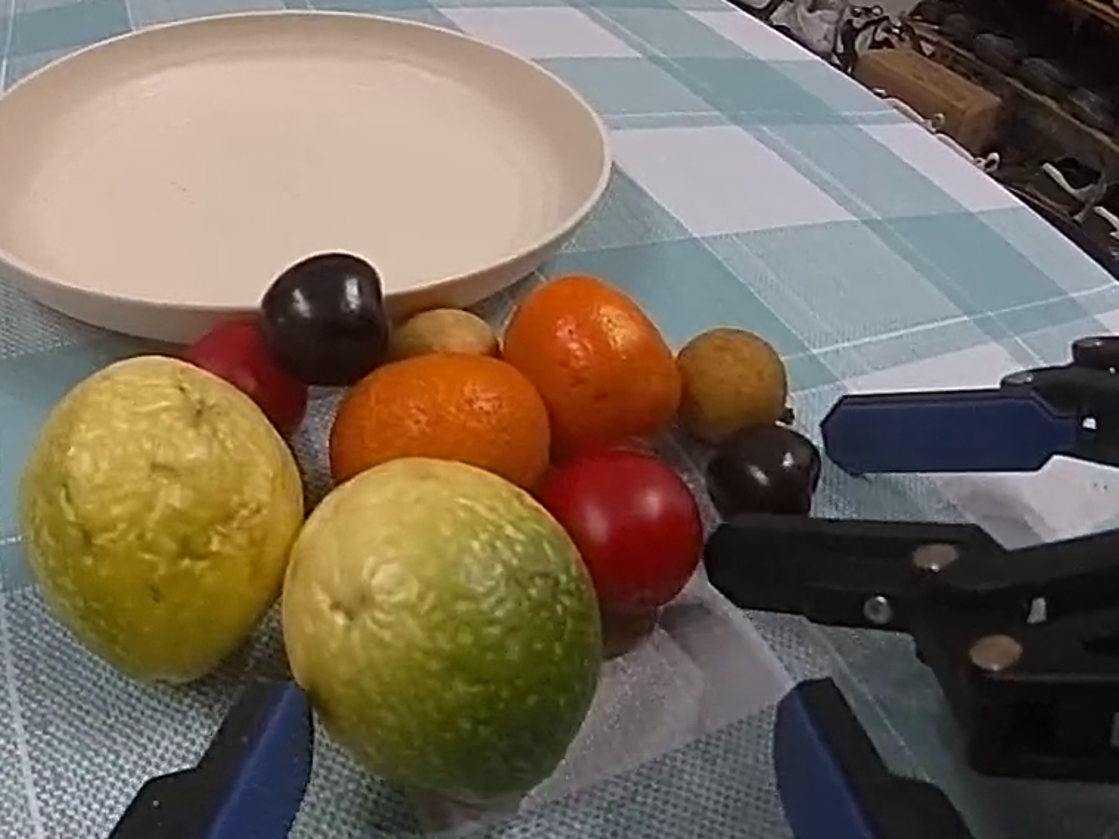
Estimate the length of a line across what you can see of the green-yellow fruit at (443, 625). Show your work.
True size: about 6.0 cm
Edge pixels: (357, 475), (535, 786)
Apparent size = sqrt((535 - 357)^2 + (786 - 475)^2) = 358 px
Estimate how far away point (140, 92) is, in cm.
33.6
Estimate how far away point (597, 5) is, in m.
0.54
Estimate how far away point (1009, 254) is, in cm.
38.9
